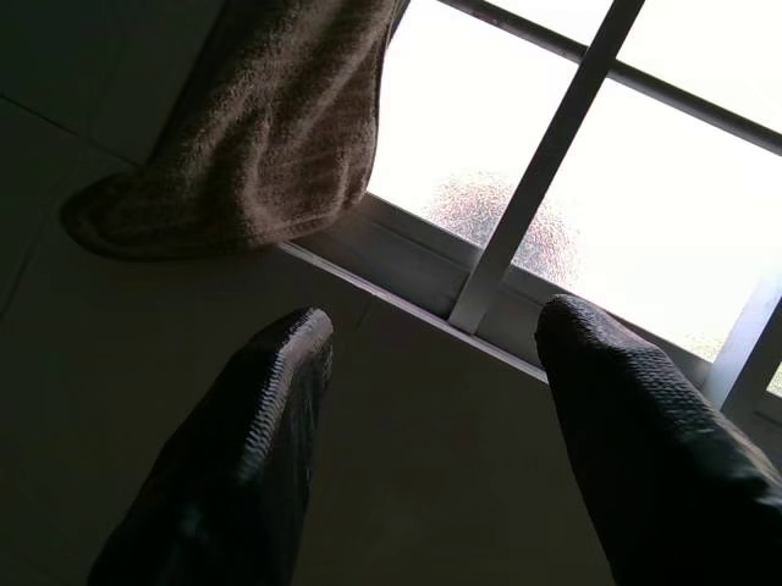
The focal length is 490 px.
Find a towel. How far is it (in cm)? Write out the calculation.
Position in the image: (243, 133)
Edges: (188, 78), (350, 207)
Apparent size = √((350 - 188)² + (207 - 78)²) = 207 px
True size ≈ 12.1 cm
Depth = focal length · true size / apparent size = 490 · 12.1 / 207 = 28.6 cm
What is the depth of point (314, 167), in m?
0.305
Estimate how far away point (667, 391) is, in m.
0.065
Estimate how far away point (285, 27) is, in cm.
26.6
